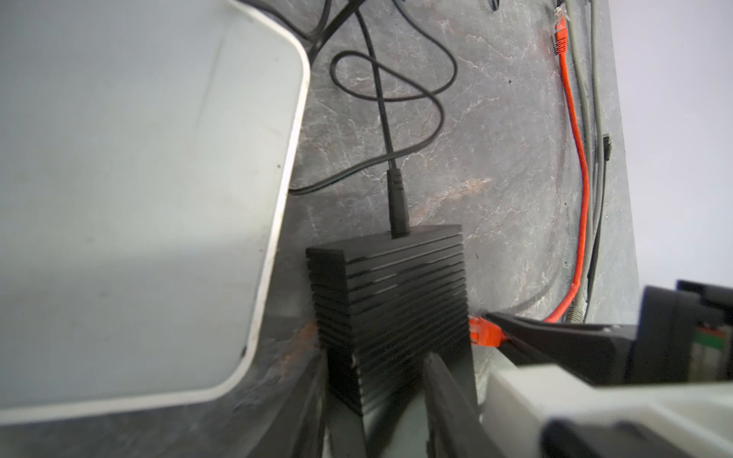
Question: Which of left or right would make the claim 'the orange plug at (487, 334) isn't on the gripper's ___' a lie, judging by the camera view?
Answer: Right.

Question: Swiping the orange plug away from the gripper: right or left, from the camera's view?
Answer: Right.

